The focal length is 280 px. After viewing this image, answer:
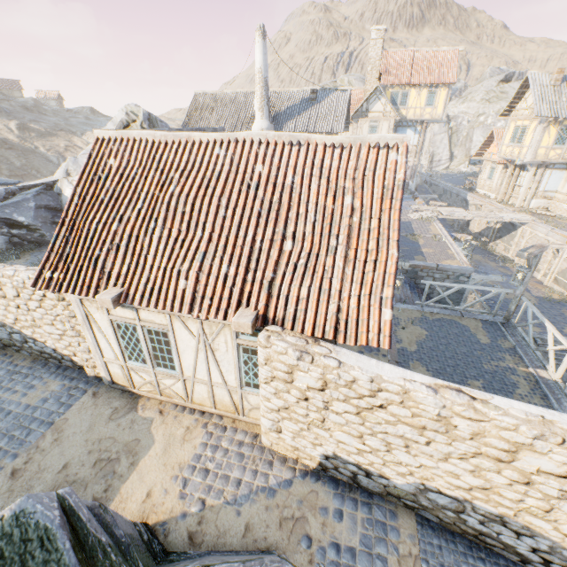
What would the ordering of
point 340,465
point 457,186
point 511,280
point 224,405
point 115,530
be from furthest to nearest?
point 457,186 → point 511,280 → point 224,405 → point 340,465 → point 115,530

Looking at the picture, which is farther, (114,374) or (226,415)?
(114,374)

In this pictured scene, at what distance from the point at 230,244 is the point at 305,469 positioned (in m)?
4.87

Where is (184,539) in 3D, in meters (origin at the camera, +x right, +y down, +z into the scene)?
(-1.69, 4.37, 4.85)

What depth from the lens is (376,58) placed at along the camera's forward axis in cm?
2867

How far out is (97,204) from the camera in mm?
6738

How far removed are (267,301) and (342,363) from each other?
1.76 m

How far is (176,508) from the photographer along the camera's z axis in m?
5.24

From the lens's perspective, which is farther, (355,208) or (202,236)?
(202,236)

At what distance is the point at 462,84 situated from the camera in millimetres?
58219

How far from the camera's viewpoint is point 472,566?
458 cm

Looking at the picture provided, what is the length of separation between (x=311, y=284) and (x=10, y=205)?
18909mm

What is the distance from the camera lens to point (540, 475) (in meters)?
3.76

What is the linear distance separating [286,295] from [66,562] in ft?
13.5

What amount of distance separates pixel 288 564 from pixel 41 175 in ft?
190

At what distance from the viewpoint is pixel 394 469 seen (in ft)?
16.2

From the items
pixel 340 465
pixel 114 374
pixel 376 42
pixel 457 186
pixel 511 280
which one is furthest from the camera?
pixel 457 186

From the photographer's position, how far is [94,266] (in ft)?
20.5

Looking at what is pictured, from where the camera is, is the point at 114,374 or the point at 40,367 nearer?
the point at 114,374

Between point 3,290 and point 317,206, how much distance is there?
832cm

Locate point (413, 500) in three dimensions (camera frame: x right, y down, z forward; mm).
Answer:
(2341, 3923, 5113)

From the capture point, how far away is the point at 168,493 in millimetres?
5453

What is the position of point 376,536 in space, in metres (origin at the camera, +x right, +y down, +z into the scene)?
(1.60, 4.38, 4.91)
